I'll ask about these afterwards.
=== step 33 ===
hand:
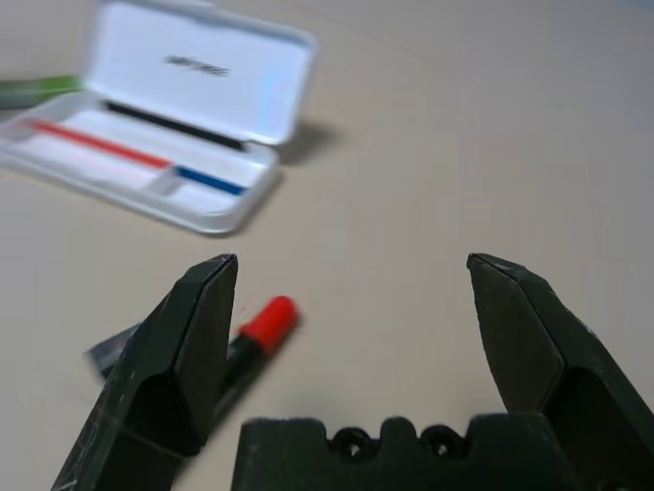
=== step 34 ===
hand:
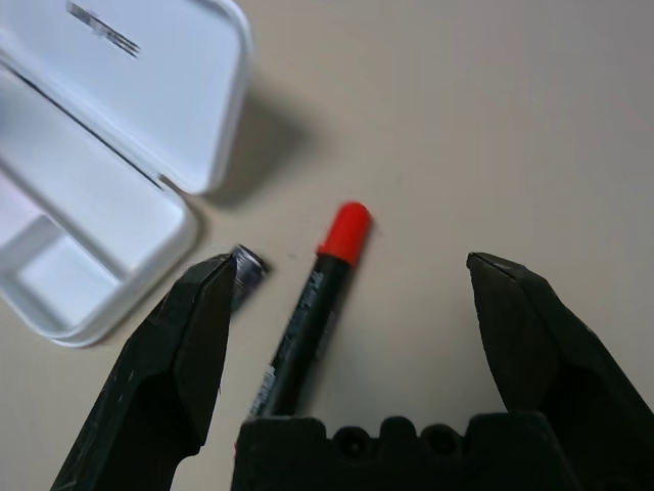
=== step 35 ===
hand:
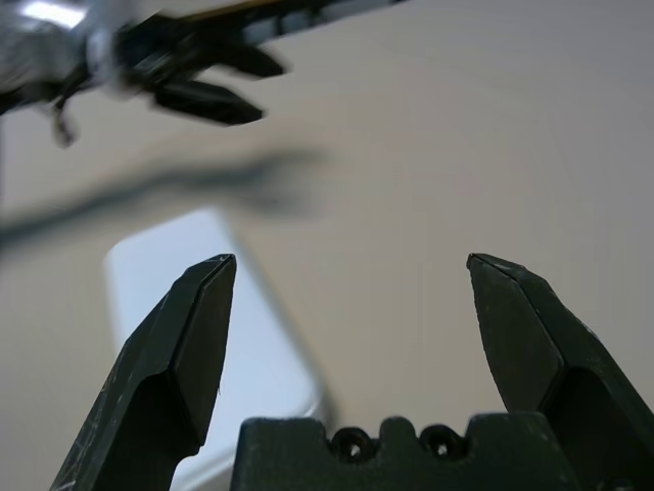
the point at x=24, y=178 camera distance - 0.46 meters.
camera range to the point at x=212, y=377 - 0.10 meters.
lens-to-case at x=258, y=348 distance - 0.25 meters.
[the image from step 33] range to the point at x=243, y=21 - 0.30 meters.
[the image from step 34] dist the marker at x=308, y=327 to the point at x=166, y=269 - 0.08 meters.
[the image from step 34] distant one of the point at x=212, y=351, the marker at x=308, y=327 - The marker at x=308, y=327.
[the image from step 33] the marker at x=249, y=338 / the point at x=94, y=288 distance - 0.10 meters.
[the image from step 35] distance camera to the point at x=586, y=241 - 0.30 meters.
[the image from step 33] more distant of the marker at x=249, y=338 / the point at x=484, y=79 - The point at x=484, y=79.
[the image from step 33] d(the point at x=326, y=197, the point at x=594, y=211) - 0.22 meters.
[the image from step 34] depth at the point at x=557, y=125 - 0.23 meters.
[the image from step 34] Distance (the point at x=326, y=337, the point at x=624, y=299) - 0.14 meters.
